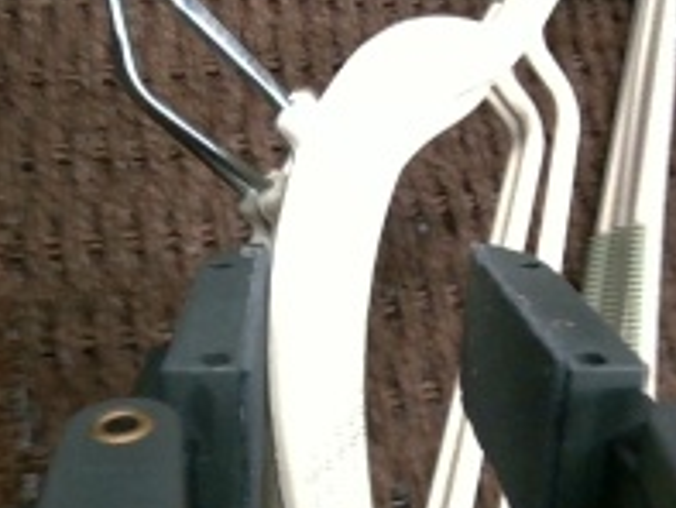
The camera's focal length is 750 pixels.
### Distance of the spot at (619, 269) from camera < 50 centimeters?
Yes

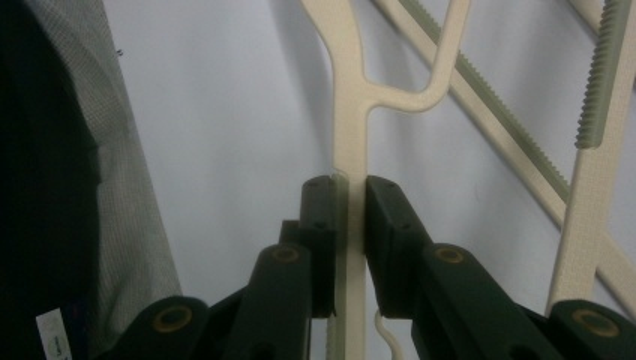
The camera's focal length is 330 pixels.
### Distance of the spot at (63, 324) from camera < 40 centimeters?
Yes

